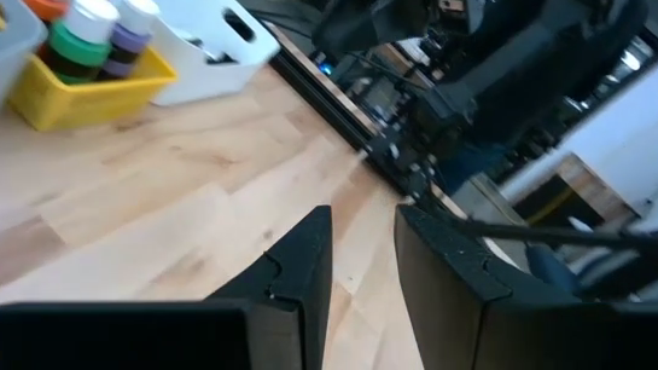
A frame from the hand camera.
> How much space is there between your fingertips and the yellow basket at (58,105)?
roughly 25.3 cm
